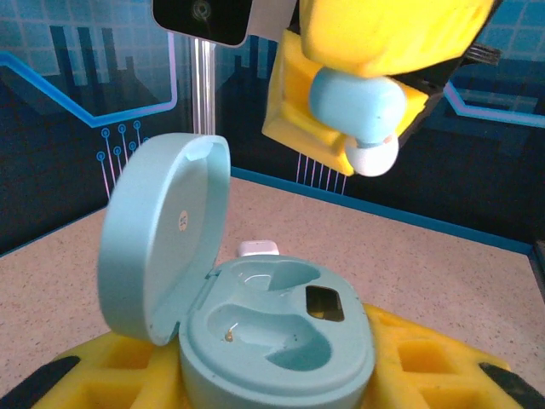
How far away does the point at (351,49) sit from the point where this was shot, in cm? A rough figure will do. Just the number.
=> 6
what is distance of the point at (519,140) to the camera
I need it in cm. A rough figure will do. Just the number.
=> 55
Depth reading at the point at (467,395), in cm? A rough figure will do. Just the number.
=> 5
From the point at (38,54), how far is the point at (351,49), in cm? A rough figure will do. Just the number.
=> 56
Along the viewing direction, how far away is the point at (329,260), in cm? A rough figure will do. Just the number.
=> 51
I'd like the distance from the camera to the point at (492,303). I need it in cm. A rough figure will do. Just the number.
=> 44
